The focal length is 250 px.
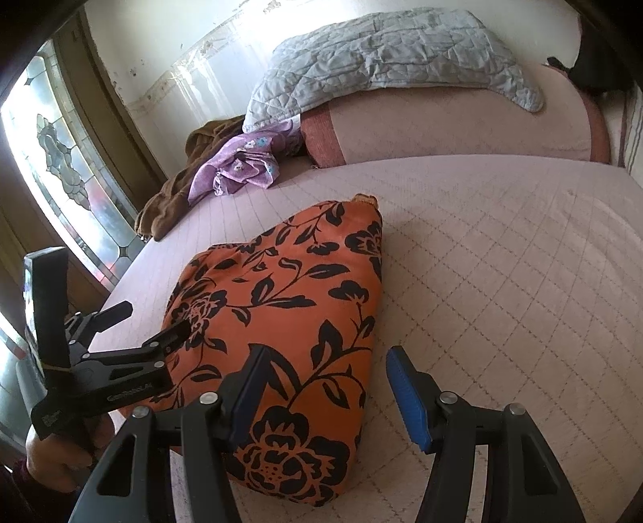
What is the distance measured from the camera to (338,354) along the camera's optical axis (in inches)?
5.92

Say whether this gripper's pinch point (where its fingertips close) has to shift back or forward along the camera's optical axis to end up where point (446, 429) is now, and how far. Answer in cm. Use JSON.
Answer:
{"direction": "back", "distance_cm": 6.9}

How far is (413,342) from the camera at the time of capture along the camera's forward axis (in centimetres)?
18.9

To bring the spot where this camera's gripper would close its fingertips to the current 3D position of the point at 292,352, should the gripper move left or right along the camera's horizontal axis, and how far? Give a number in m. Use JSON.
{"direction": "left", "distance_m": 0.022}

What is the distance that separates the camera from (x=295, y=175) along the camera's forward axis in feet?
1.71

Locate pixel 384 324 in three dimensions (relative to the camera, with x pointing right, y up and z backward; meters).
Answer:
(0.051, -0.037, -0.210)

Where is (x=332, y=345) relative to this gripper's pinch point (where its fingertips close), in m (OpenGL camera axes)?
(0.003, -0.003, -0.023)

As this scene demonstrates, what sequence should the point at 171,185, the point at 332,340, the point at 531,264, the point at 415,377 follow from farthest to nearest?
the point at 171,185
the point at 531,264
the point at 332,340
the point at 415,377

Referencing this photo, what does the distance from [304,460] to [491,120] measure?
0.58 metres

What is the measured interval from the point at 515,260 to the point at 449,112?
1.147ft

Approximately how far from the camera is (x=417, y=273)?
23.3 cm

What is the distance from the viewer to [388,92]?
14.57 inches

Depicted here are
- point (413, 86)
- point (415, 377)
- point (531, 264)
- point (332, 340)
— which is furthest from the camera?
point (413, 86)

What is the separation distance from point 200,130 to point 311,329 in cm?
99.6

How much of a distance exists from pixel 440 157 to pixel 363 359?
426 millimetres

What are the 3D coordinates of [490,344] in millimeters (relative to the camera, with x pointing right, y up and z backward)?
(131, -50, -161)

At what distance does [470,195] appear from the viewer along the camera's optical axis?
0.939ft

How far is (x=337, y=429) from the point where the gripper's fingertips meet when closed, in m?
0.05

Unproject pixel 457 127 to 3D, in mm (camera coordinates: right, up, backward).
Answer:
(260, 309, -369)

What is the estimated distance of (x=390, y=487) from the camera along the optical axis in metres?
0.12

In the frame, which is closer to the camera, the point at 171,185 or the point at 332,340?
the point at 332,340

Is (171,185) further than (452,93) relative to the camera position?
Yes

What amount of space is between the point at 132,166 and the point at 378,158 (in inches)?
42.53

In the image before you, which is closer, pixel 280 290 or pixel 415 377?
pixel 415 377

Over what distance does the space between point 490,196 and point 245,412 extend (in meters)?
0.36

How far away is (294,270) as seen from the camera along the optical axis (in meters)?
0.21

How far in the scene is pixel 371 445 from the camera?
0.472 feet
